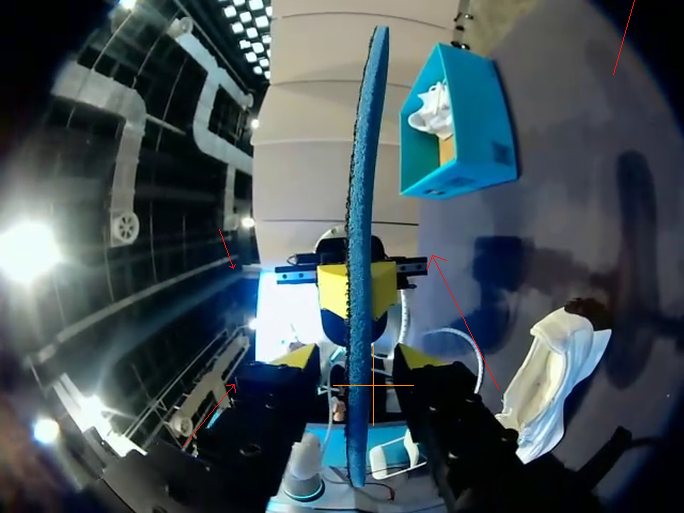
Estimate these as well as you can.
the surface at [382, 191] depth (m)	1.82
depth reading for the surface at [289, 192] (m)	1.78
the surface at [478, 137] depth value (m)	0.30
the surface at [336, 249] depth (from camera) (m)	0.21
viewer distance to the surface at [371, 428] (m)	2.21
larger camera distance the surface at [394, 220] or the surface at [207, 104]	surface at [207, 104]
